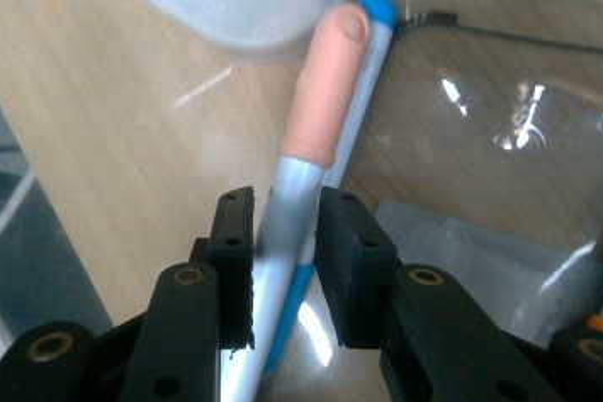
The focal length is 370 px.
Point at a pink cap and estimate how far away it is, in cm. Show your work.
Position in the image: (340, 38)
Edge pixels: (301, 74), (353, 89)
Size in pixels = sqrt((353 - 301)**2 + (89 - 74)**2) = 54 px
True size ~ 1.6 cm
Depth = focal length * true size / size in pixels = 370 * 1.6 / 54 = 11.0 cm
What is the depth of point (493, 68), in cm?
11.8
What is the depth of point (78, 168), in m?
0.178
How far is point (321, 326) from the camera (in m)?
0.143
